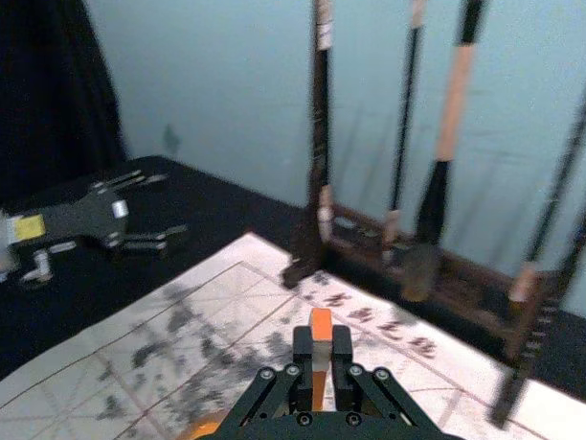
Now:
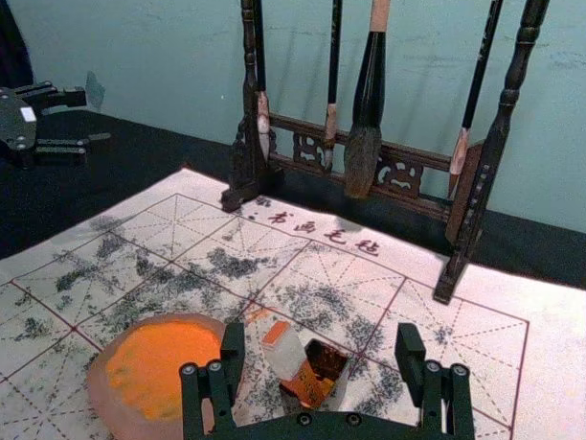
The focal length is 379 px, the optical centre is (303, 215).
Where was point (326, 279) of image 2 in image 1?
hidden
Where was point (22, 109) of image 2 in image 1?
[115, 204]
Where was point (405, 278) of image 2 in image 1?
[460, 391]
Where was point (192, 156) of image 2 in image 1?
[256, 218]
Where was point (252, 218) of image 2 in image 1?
[308, 298]
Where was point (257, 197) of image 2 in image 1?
[314, 273]
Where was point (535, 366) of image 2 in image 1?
out of view
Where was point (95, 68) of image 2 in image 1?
[174, 122]
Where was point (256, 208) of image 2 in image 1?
[313, 286]
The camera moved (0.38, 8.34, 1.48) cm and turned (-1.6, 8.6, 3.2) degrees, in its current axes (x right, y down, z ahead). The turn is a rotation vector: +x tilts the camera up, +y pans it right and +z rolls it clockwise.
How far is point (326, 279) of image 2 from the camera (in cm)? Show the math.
In image 1: hidden, so can't triangulate
Depth by eye ~ 33.8 cm
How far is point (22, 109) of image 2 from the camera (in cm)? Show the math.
In image 1: (115, 204)
Lens distortion: small
With the camera's turn undone = (115, 204) rotated by (1.6, -8.6, -3.2) degrees = (37, 205)
Disparity in y = 205 - 109 = 96 px
Pixels from centre = 205 - 215 = -10 px
Depth = (focal length * move down - pixels from centre * move ahead) / disparity = (379 * 8.34 - (-10) * 1.48) / 96 = (3160.86 - (-14.8)) / 96 = 3175.66 / 96 = 33.1 cm
